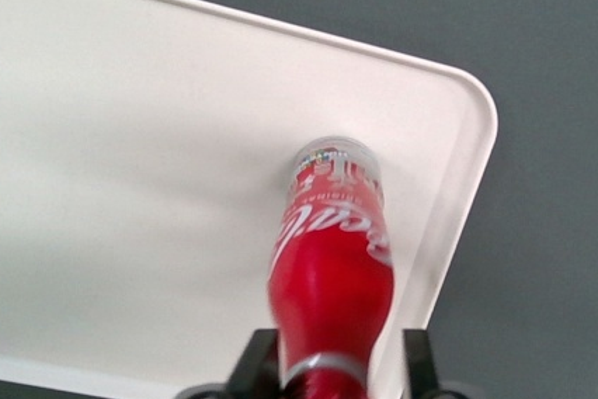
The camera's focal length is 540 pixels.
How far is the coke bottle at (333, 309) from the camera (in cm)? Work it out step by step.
Physical span ≈ 4.0 cm
Edge pixels: (271, 309), (389, 309)
Span in the image = 389 - 271 = 118 px
Depth = focal length * physical span / span in the image = 540 * 4.0 / 118 = 18.3 cm
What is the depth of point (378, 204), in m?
0.24
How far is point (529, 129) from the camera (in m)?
0.31
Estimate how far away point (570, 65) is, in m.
0.30
